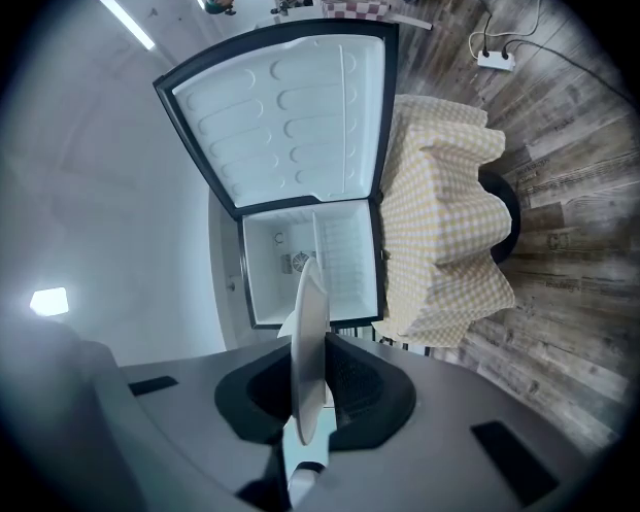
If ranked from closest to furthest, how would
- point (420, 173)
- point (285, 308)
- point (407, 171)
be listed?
point (420, 173) < point (407, 171) < point (285, 308)

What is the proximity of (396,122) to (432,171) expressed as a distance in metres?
0.164

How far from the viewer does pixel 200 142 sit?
9.90 inches

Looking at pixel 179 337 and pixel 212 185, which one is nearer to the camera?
pixel 212 185

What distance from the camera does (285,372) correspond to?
2.79 inches

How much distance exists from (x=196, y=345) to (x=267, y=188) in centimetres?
216.3

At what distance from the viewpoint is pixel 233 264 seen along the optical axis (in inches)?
112.79

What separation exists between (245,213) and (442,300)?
56.8 cm

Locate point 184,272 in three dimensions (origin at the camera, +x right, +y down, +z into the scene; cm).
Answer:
(-155.6, 18.3, 145.9)

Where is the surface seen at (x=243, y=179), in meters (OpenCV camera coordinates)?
(-0.194, -0.197, 0.355)

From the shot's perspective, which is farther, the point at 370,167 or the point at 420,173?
the point at 370,167

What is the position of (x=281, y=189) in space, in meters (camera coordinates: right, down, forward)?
(-0.101, -0.179, 0.392)

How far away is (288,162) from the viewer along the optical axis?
33.2 centimetres

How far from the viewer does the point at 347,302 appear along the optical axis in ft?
1.984

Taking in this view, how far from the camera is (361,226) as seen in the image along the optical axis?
550 millimetres

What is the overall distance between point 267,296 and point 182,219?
1.771 meters

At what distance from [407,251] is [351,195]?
7.53 inches

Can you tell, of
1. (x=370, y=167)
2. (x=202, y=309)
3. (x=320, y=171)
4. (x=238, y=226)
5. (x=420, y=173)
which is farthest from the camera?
(x=202, y=309)

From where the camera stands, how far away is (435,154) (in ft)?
0.722

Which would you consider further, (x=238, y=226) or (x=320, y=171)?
(x=238, y=226)

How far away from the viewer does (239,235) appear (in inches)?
19.16

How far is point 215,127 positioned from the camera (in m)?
0.234

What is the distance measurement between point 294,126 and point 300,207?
0.780ft
